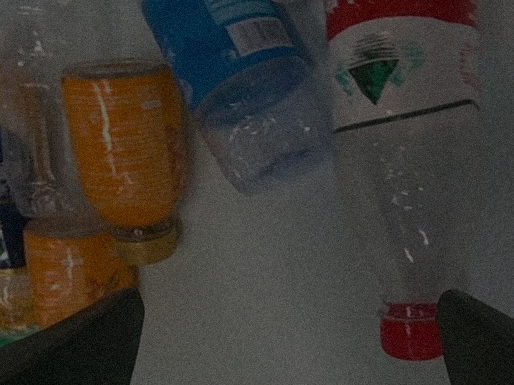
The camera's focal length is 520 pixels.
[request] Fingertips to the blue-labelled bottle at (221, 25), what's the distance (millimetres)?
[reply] 140 mm
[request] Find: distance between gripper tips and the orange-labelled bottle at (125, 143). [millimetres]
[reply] 163 mm
